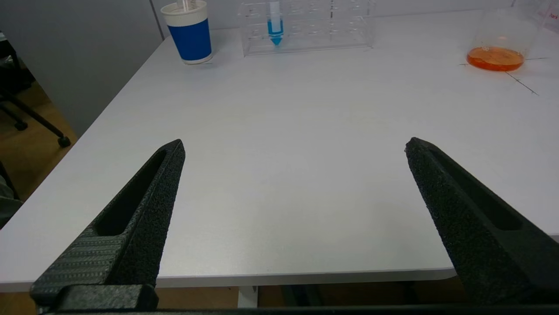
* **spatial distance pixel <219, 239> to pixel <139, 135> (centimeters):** 21
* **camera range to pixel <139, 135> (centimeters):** 37
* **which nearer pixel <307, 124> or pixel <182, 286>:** pixel <182, 286>
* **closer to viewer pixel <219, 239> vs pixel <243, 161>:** pixel <219, 239>
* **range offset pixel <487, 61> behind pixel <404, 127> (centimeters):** 8
